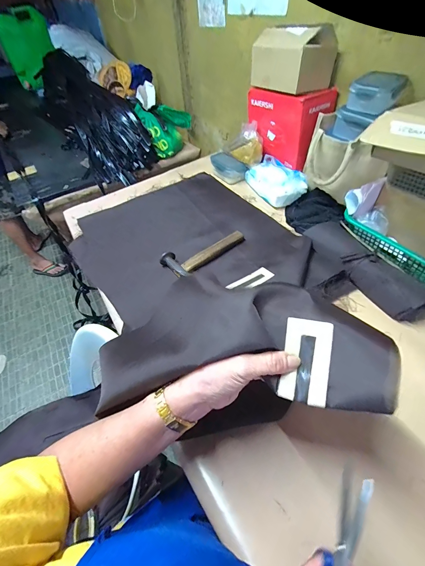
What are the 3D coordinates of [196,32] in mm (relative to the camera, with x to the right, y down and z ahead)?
(-68, -1081, 1134)

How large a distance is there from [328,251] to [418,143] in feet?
0.857

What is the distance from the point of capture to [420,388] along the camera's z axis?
41.5cm

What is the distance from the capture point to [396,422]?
15.28 inches

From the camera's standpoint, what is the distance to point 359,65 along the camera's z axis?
67.8 centimetres

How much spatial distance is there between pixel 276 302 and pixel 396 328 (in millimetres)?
353

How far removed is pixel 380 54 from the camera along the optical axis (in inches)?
24.93

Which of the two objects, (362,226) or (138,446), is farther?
(362,226)

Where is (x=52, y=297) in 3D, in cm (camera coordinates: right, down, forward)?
(-106.0, 9.5, 173.7)

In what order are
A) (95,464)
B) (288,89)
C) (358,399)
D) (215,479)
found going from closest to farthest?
(358,399), (95,464), (215,479), (288,89)

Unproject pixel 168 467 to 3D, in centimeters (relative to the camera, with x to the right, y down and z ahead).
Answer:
(-10.7, 45.2, 64.1)

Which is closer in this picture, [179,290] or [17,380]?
[179,290]

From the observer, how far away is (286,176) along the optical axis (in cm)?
74.1

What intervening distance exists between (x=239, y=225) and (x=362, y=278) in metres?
0.332

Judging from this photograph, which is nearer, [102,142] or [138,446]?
[138,446]

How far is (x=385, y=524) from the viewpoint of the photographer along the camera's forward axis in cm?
32.6

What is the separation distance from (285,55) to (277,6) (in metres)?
0.253

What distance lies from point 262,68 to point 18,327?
1820mm

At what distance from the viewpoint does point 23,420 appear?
79.5cm

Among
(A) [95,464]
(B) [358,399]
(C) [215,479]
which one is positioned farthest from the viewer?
(C) [215,479]

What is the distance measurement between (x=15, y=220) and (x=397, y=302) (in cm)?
225.7

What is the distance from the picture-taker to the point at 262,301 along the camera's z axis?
26.7 centimetres

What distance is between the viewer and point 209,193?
2.691 feet
